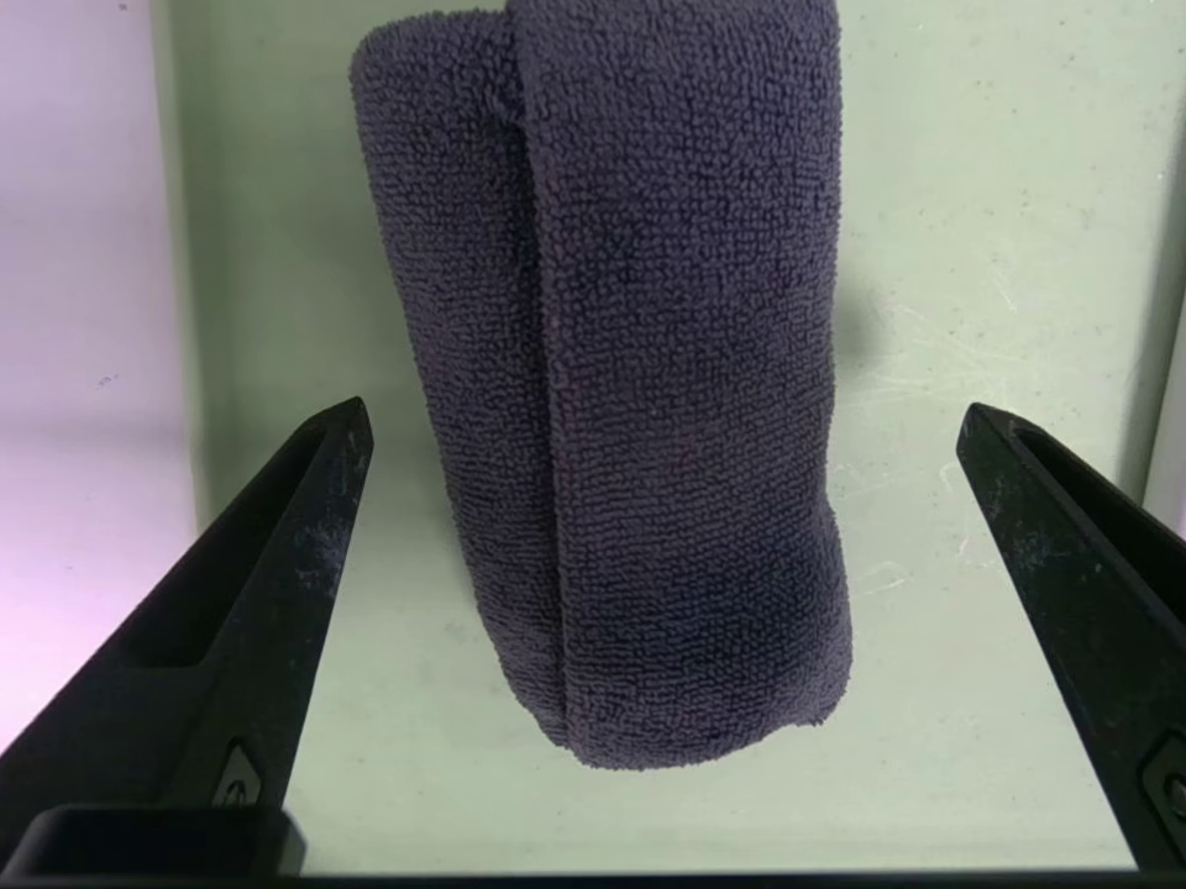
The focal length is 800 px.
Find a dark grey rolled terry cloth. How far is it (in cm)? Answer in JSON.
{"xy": [638, 369], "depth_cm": 10.2}
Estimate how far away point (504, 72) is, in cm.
9.2
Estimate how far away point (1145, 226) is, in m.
0.145
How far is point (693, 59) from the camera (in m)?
0.092
